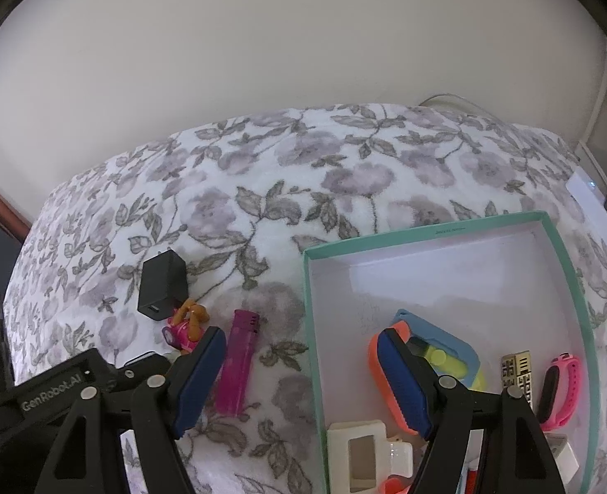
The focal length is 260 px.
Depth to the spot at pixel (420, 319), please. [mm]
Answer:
149 mm
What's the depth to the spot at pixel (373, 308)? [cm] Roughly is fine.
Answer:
17 cm
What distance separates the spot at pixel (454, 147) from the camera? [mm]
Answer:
246 mm
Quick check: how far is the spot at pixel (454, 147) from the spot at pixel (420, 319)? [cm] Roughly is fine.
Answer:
22 cm
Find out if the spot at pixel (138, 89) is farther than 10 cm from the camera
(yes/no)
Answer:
yes
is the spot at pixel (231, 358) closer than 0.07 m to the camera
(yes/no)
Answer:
no
